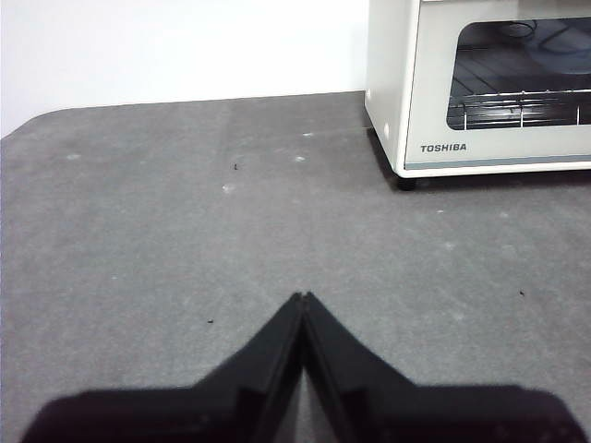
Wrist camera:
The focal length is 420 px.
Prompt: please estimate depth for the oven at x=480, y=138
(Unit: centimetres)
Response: Somewhere near 37.9 centimetres.

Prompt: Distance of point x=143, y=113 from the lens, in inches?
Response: 26.2 inches or so.

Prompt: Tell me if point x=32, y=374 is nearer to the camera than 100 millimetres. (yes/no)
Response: no

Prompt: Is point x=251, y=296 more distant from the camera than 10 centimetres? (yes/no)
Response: yes

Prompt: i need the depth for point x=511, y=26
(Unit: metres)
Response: Looks like 0.328 metres.

